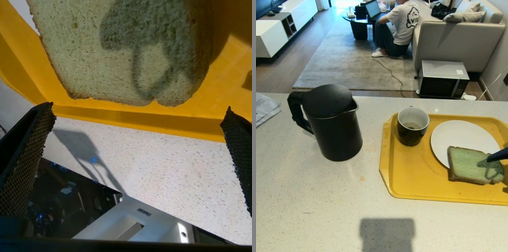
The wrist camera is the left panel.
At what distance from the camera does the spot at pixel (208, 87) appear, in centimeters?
Estimated at 15.0 cm.
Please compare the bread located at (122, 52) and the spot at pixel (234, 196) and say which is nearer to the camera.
That would be the bread located at (122, 52).
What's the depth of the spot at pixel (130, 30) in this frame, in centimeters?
It's roughly 11.9 cm from the lens.
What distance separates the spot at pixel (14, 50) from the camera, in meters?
0.297 m from the camera.
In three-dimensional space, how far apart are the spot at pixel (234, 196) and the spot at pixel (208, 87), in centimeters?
About 11.5 cm, straight-line.
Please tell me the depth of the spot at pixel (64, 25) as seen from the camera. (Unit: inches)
It's roughly 5.9 in from the lens.
